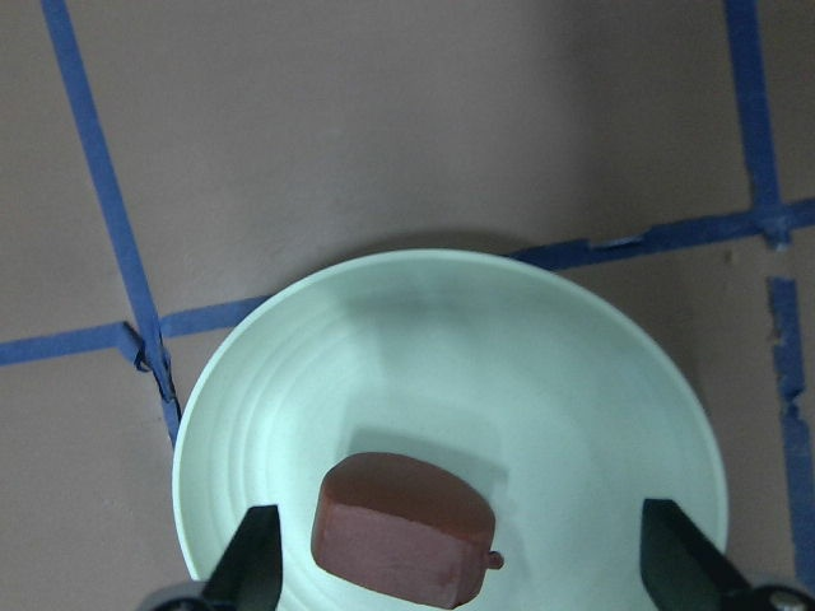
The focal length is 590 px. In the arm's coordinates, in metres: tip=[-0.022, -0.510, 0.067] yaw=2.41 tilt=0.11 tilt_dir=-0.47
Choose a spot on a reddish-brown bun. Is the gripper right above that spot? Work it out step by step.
Reddish-brown bun: pixel (404, 527)
Where the gripper would land: (463, 431)
Gap right in the image ≈ -0.019 m
Gap up in the image ≈ -0.017 m
Image right, in the arm's axes = (cos(yaw), sin(yaw)) = (cos(2.41), sin(2.41)) = (-0.744, 0.668)
Image up, in the arm's axes = (-sin(yaw), cos(yaw)) = (-0.668, -0.744)
Move = gap right × image right + gap up × image up = -0.019 × (-0.744, 0.668) + (-0.017) × (-0.668, -0.744) = (0.025, 0.000) m
New position = tip + move = (-0.022, -0.510) + (0.025, 0.000) = (0.003, -0.510) m
Distance to move = √(0.025² + 0.000²) = 0.025 m
Lined up (within 0.02 m)? 0.025 ≥ 0.02, so no
